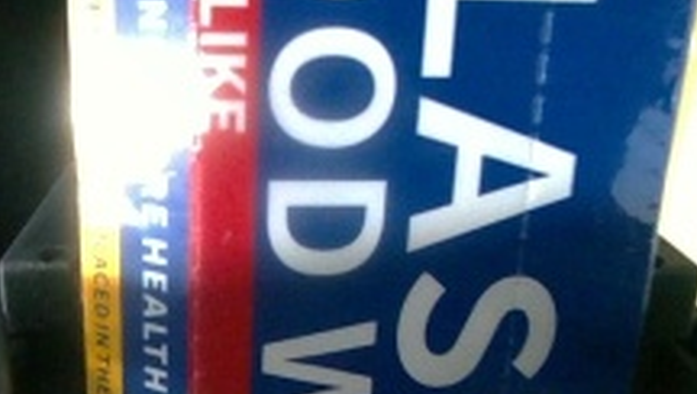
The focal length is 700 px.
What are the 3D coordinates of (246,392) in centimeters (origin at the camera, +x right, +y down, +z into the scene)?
(-1.0, 1.9, 7.0)

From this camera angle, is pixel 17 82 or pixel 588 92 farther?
pixel 17 82

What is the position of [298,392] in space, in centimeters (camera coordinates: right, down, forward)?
(-0.5, 1.9, 7.1)

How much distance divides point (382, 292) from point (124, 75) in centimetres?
3.2

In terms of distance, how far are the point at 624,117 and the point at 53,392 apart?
0.209 ft

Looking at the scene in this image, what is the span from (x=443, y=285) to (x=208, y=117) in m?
0.028

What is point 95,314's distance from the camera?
0.066 m

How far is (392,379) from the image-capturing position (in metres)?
0.072

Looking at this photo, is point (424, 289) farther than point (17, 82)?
No

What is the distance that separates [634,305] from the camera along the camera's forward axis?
75mm

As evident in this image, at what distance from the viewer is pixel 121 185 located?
0.062 meters

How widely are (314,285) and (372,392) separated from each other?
1.3 cm

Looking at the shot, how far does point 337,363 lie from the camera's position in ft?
0.232

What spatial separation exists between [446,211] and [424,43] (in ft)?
0.052

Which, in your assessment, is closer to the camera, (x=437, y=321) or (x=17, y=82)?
(x=437, y=321)

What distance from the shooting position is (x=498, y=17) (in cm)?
6.3

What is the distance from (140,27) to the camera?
0.191 feet

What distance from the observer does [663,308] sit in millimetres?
81

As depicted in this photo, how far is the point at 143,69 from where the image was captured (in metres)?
0.059

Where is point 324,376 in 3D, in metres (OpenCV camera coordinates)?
(-0.003, 0.018, 0.071)
